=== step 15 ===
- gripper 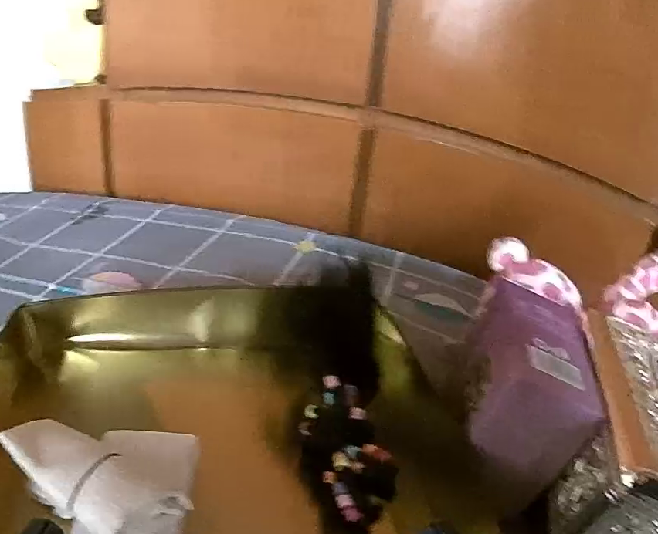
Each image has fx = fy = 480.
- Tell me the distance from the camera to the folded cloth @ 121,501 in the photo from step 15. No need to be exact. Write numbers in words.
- Eighteen centimetres
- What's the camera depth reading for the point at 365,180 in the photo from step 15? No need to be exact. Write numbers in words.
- Sixty centimetres
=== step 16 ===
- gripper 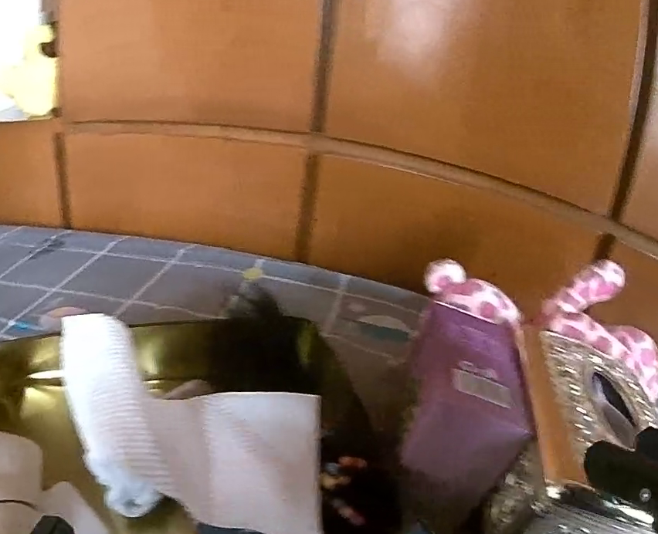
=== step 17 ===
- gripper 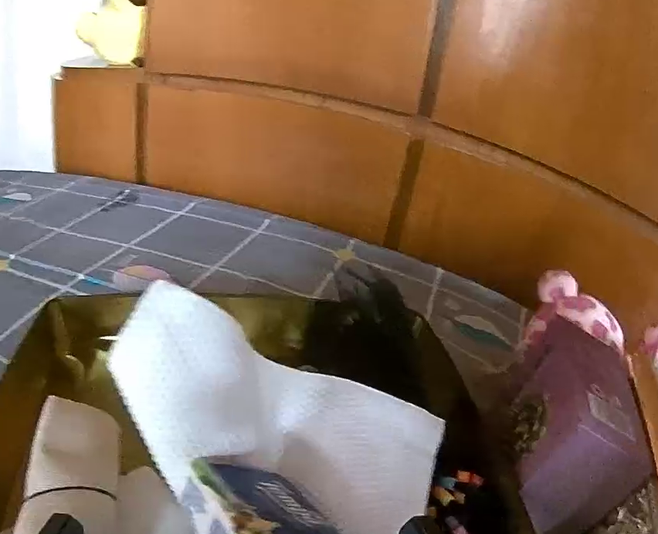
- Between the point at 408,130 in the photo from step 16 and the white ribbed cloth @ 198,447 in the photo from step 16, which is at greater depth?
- The point at 408,130 in the photo from step 16
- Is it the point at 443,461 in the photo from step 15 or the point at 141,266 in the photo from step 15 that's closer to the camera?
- The point at 443,461 in the photo from step 15
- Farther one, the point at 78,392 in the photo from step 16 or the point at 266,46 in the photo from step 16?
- The point at 266,46 in the photo from step 16
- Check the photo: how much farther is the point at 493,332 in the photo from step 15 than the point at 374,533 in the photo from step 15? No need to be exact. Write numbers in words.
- Five centimetres
